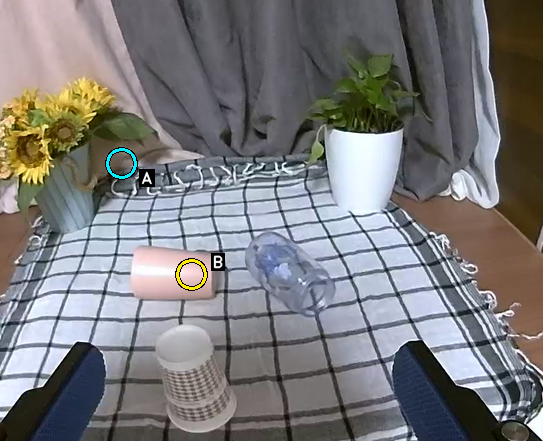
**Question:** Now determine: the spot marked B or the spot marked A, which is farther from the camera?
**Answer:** the spot marked A

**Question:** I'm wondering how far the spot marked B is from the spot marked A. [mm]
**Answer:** 429 mm

